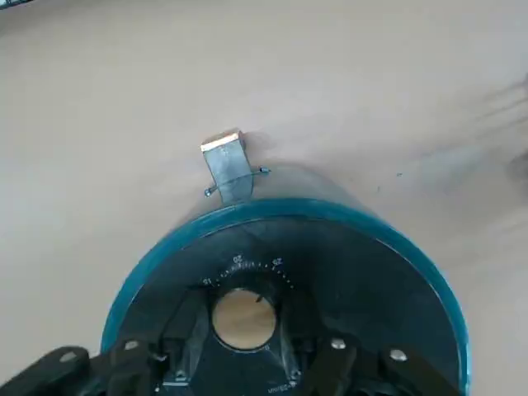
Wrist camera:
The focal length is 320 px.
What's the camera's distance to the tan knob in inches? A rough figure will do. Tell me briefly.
The camera is separated from the tan knob by 6 in.
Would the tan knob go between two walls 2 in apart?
yep
